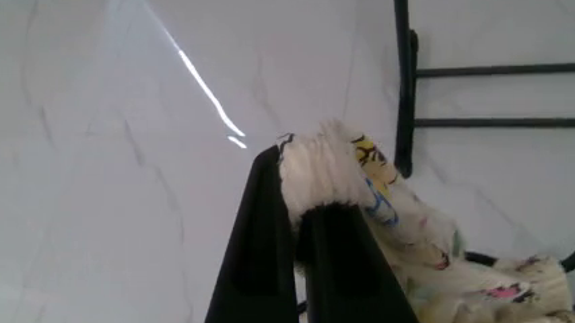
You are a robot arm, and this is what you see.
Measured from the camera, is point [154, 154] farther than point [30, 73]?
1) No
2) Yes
1) No
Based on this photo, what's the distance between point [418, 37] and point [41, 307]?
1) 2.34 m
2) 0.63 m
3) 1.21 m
3) 1.21 m
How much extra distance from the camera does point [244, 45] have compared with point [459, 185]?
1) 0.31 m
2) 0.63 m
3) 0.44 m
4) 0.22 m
1) 0.31 m
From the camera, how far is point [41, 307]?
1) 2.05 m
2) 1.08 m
2) 1.08 m
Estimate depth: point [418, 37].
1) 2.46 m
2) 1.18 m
2) 1.18 m
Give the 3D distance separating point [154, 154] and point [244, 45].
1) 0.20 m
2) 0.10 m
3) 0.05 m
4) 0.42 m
4) 0.42 m
